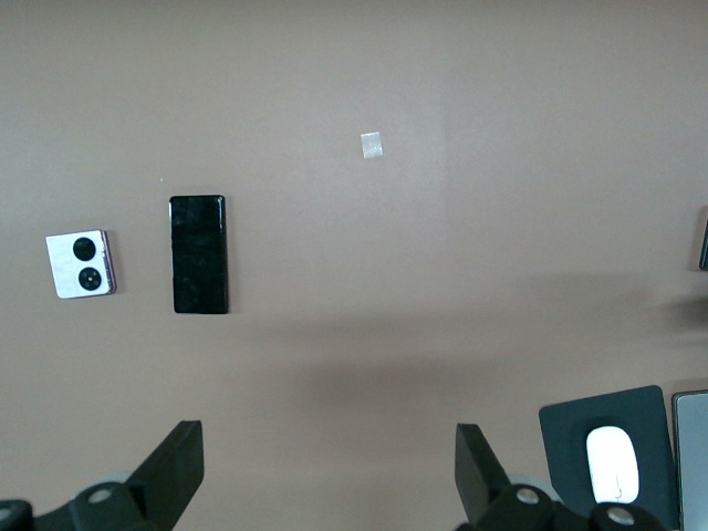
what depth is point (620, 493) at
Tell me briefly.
Roughly 552 mm.
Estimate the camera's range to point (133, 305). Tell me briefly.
Maybe 582 mm.
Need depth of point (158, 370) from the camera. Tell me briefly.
589 mm from the camera.
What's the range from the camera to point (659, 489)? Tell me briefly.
Close to 569 mm.
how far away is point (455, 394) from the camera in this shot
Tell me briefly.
Depth: 571 mm.
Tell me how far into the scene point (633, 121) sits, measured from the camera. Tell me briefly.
Maybe 523 mm.
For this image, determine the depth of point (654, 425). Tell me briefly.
Close to 560 mm.
